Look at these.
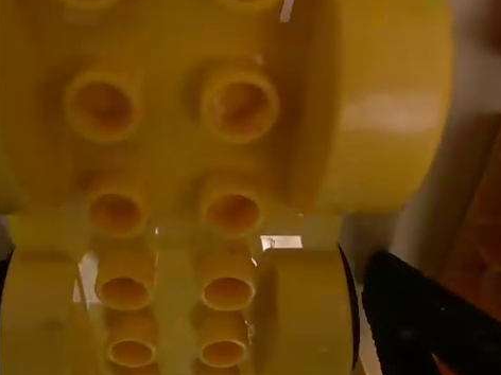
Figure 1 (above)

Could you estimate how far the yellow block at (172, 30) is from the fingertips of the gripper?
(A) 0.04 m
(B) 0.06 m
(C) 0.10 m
B
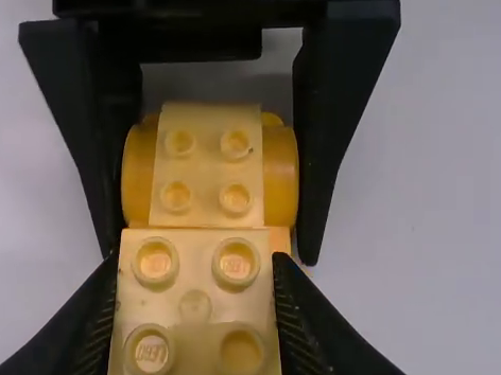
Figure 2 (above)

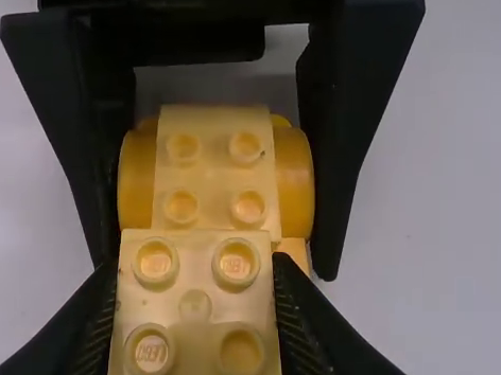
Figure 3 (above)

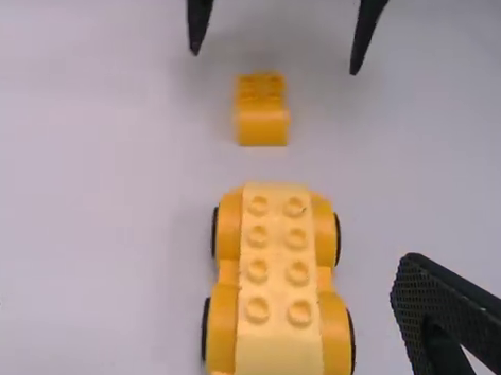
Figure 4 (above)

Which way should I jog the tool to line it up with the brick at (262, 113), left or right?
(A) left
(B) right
B
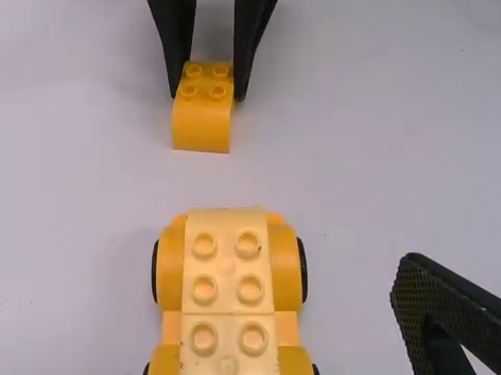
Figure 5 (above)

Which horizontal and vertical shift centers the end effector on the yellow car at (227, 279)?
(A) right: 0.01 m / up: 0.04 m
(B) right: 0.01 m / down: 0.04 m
B
